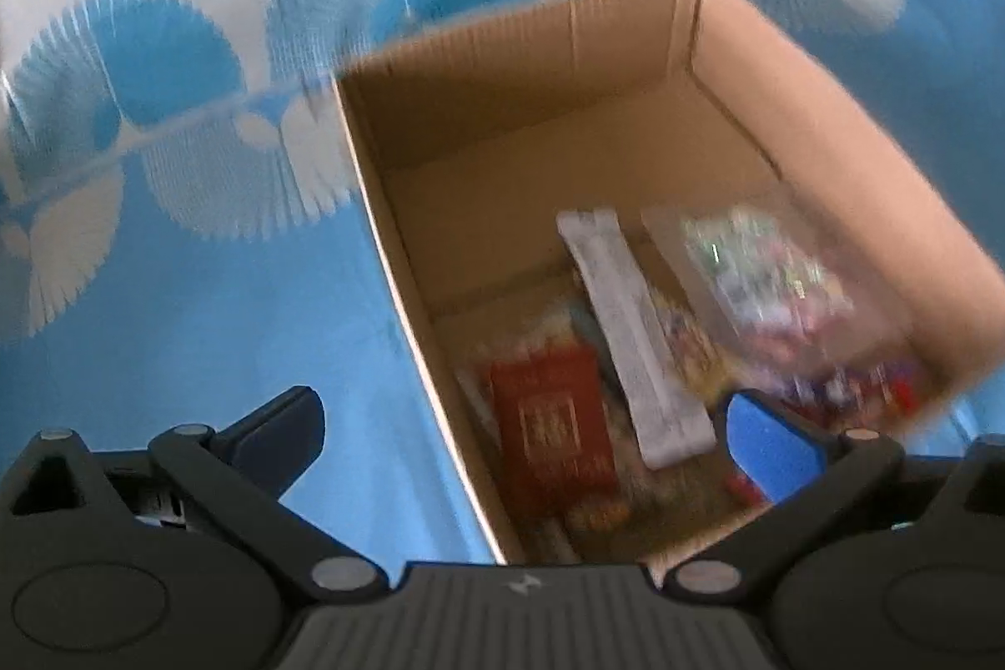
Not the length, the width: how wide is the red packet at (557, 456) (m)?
0.056 m
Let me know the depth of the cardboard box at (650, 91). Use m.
0.497 m
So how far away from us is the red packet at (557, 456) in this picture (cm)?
31.2 cm
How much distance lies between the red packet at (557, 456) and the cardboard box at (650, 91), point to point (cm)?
31.2 cm
